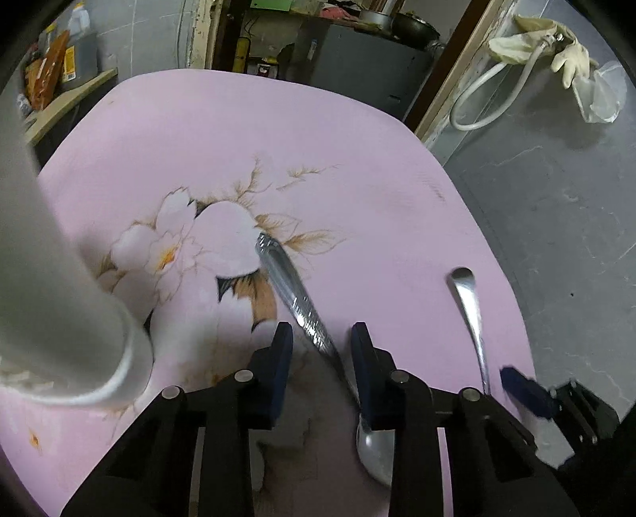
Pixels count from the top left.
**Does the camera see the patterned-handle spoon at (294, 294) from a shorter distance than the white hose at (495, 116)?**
Yes.

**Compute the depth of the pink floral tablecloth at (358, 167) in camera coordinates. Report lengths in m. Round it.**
Approx. 0.20 m.

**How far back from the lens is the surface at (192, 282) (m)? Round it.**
Approx. 0.11 m.

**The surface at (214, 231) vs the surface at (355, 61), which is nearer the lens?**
The surface at (214, 231).

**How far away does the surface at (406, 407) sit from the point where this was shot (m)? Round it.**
Approx. 0.06 m.

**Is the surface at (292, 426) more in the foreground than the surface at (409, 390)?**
No.

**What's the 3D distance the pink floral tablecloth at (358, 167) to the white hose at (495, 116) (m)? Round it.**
Approx. 0.64 m.

